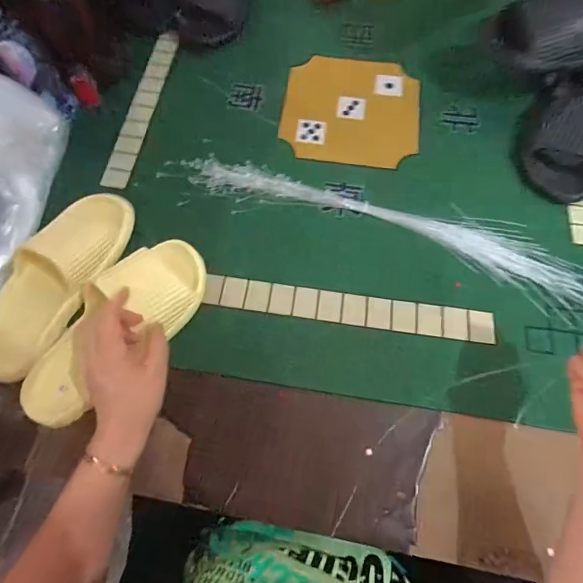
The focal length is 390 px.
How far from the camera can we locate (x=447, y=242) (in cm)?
52.1

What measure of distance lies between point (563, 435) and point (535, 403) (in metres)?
0.037

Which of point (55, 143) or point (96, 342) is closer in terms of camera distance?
point (96, 342)

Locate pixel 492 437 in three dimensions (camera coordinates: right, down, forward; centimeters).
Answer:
(22.6, 16.0, 45.9)

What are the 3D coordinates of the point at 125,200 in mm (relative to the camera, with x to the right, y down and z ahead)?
(-239, -134, 545)

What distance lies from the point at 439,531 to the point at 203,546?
0.250 metres

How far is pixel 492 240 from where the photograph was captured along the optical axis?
1.705 feet

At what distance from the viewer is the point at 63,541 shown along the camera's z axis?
1.147 feet

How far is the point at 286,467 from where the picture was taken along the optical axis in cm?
44.4

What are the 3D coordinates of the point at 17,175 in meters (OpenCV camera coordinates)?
(-0.367, -0.158, 0.503)

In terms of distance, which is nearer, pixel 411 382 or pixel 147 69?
pixel 411 382

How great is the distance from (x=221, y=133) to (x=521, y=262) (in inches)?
19.75

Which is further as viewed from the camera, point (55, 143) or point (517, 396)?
point (55, 143)

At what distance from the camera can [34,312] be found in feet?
1.622

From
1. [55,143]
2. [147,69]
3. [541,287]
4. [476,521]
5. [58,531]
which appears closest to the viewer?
[58,531]

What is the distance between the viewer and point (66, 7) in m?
0.546

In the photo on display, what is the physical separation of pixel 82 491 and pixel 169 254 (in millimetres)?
261

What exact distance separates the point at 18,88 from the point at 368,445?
650mm

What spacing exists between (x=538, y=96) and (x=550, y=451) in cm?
52.9

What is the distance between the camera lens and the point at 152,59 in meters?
0.656

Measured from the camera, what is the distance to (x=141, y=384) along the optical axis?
1.261ft

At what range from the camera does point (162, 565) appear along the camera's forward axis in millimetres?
544

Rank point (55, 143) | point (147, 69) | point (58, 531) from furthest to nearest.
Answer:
1. point (147, 69)
2. point (55, 143)
3. point (58, 531)
